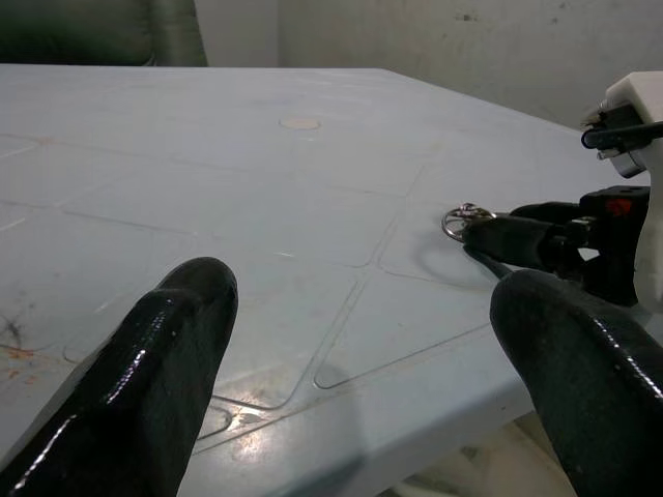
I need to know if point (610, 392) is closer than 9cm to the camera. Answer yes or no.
Yes
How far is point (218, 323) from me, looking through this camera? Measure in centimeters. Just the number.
8.8
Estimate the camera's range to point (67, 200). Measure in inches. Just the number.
12.0
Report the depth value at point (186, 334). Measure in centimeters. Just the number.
7.2
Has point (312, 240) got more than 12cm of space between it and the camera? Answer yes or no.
Yes
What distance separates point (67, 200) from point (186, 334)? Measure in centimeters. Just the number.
29.3
